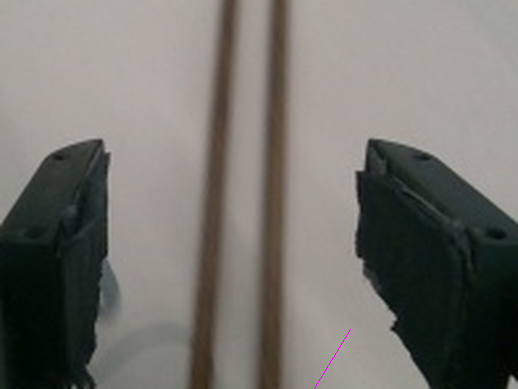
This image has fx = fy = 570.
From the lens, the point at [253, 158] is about 18.5 centimetres away.
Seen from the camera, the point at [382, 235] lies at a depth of 9.5 centimetres.
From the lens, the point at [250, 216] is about 18.2 centimetres away.
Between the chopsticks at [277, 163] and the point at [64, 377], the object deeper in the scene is the chopsticks at [277, 163].
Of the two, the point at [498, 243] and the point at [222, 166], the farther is the point at [222, 166].
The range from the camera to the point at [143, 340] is 17.4 centimetres.
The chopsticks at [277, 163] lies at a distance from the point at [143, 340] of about 6.9 centimetres.
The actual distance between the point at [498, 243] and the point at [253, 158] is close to 11.7 centimetres.
